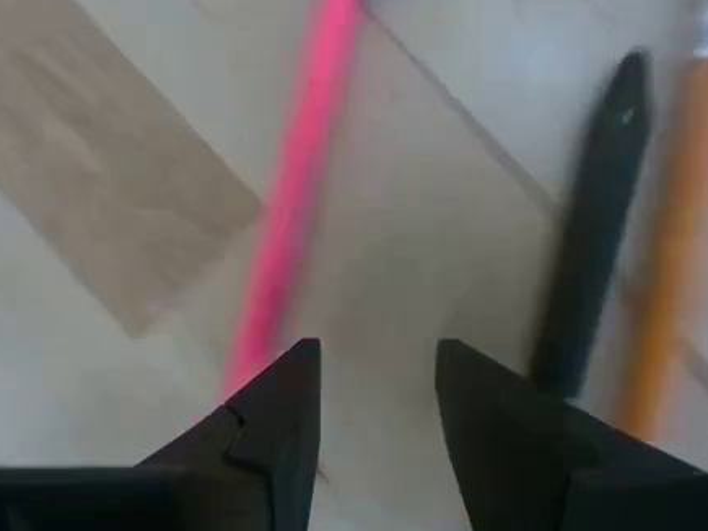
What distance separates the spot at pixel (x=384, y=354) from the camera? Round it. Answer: 5 in.
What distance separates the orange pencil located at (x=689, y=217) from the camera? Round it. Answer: 4 in.
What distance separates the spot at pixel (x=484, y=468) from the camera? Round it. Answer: 3 in.
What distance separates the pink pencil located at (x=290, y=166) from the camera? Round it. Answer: 4 in.
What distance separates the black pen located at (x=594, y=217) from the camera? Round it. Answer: 4 in.
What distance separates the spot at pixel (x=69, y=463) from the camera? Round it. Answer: 5 in.
